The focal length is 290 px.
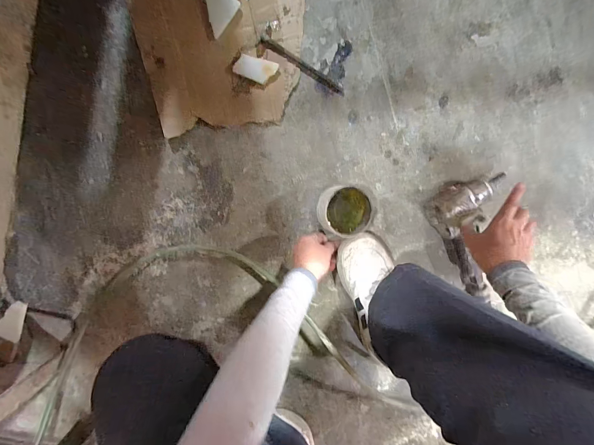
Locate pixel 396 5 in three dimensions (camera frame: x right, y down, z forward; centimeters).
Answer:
(16.1, -35.1, 47.4)

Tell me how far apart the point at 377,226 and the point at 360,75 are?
10.13 inches

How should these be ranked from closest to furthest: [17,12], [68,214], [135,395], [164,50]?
[17,12]
[135,395]
[164,50]
[68,214]

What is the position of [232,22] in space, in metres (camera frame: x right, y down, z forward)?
(-0.102, -0.316, 0.463)

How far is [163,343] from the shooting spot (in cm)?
39.7

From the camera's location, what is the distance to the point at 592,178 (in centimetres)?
53.1

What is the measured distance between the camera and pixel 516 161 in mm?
518

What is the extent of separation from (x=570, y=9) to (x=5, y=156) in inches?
33.02

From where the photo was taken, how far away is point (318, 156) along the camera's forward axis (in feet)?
1.670

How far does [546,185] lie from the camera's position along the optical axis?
1.738 feet

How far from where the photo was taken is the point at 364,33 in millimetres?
480

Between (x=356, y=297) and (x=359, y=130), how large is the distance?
0.285 meters

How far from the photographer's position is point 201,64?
468 mm

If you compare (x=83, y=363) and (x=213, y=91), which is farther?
(x=83, y=363)

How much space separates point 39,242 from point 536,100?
892mm

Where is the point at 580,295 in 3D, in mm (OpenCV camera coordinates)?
(543, 140, 562)

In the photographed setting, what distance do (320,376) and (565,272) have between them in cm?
50.5

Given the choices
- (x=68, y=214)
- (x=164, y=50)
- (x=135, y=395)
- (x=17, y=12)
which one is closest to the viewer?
(x=17, y=12)

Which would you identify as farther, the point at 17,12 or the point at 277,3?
the point at 277,3

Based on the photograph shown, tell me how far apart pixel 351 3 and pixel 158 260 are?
53.8 centimetres

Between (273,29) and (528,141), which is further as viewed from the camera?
(528,141)

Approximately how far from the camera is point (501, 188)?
49.9 cm

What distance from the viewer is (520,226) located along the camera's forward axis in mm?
412
